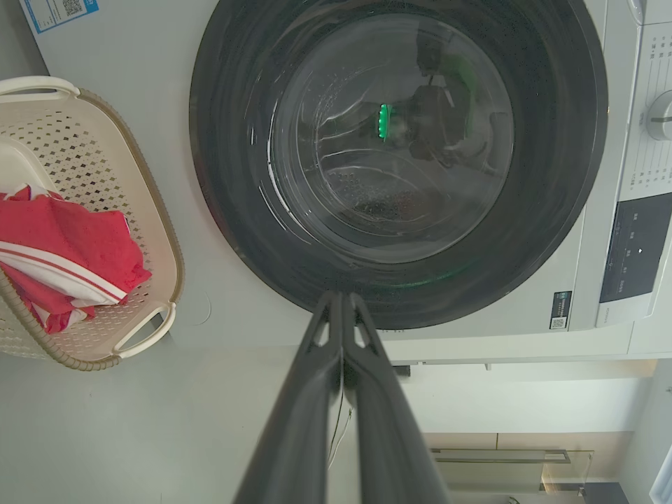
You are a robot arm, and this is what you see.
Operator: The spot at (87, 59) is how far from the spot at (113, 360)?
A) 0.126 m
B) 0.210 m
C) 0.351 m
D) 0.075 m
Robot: C) 0.351 m
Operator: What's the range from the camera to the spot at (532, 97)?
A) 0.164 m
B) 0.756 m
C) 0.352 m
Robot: C) 0.352 m
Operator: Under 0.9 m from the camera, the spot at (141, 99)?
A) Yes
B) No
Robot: A) Yes
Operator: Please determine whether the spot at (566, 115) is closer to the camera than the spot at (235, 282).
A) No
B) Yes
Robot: B) Yes
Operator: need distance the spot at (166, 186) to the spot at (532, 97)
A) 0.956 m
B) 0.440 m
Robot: B) 0.440 m
